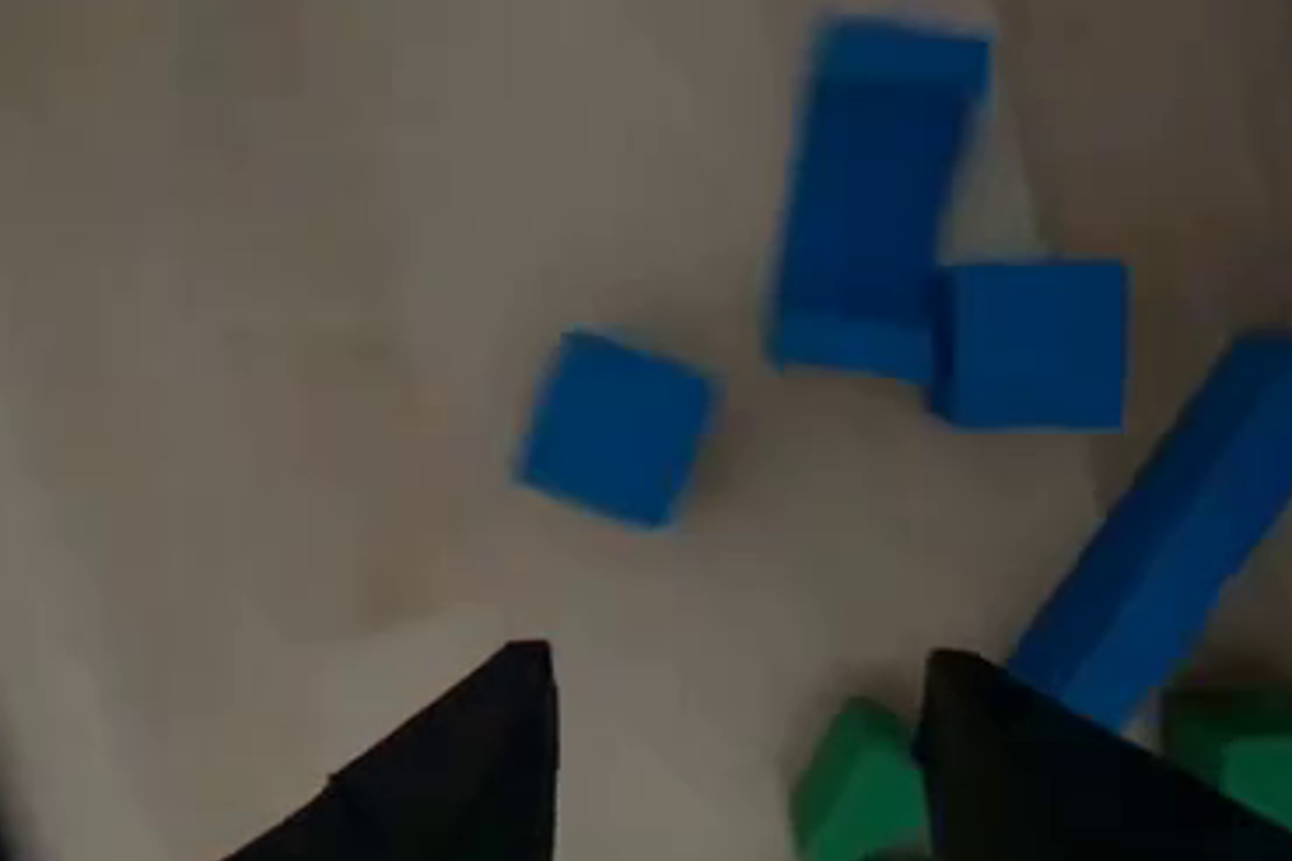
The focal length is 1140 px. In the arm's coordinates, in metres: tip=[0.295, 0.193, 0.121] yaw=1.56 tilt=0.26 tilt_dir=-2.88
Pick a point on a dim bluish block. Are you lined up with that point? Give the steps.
Dim bluish block: at (1031, 327)
Going straight down, the gripper lands at: (719, 533)
Error right in the image ~ 0.054 m
Error up in the image ~ 0.041 m
Image right, in the arm's axes = (cos(yaw), sin(yaw)) = (cos(1.56), sin(1.56)) = (0.011, 1.000)
Image up, in the arm's axes = (-sin(yaw), cos(yaw)) = (-1.000, 0.011)
Move = error right * image right + error up * image up = 0.054 * (0.011, 1.000) + 0.041 * (-1.000, 0.011) = (-0.040, 0.054) m
Goal = tip + move = (0.295, 0.193) + (-0.040, 0.054) = (0.255, 0.247) m
Length of the move = sqrt((-0.040)**2 + 0.054**2) = 0.067 m
Lined up (within 0.02 m)? 0.067 >= 0.02, so no
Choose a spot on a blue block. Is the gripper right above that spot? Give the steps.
Blue block: at (628, 400)
Going straight down, the gripper lands at: (719, 533)
Error right in the image ~ -0.017 m
Error up in the image ~ 0.028 m
Image right, in the arm's axes = (cos(yaw), sin(yaw)) = (cos(1.56), sin(1.56)) = (0.011, 1.000)
Image up, in the arm's axes = (-sin(yaw), cos(yaw)) = (-1.000, 0.011)
Move = error right * image right + error up * image up = -0.017 * (0.011, 1.000) + 0.028 * (-1.000, 0.011) = (-0.028, -0.017) m
Goal = tip + move = (0.295, 0.193) + (-0.028, -0.017) = (0.267, 0.176) m
Length of the move = sqrt((-0.028)**2 + (-0.017)**2) = 0.033 m
Lined up (within 0.02 m)? 0.033 >= 0.02, so no
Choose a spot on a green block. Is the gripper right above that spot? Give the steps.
Green block: at (863, 789)
Going straight down, the gripper lands at: (719, 533)
Error right in the image ~ 0.026 m
Error up in the image ~ -0.045 m
Image right, in the arm's axes = (cos(yaw), sin(yaw)) = (cos(1.56), sin(1.56)) = (0.011, 1.000)
Image up, in the arm's axes = (-sin(yaw), cos(yaw)) = (-1.000, 0.011)
Move = error right * image right + error up * image up = 0.026 * (0.011, 1.000) + (-0.045) * (-1.000, 0.011) = (0.045, 0.026) m
Goal = tip + move = (0.295, 0.193) + (0.045, 0.026) = (0.340, 0.219) m
Length of the move = sqrt(0.045**2 + 0.026**2) = 0.052 m
Lined up (within 0.02 m)? 0.052 >= 0.02, so no
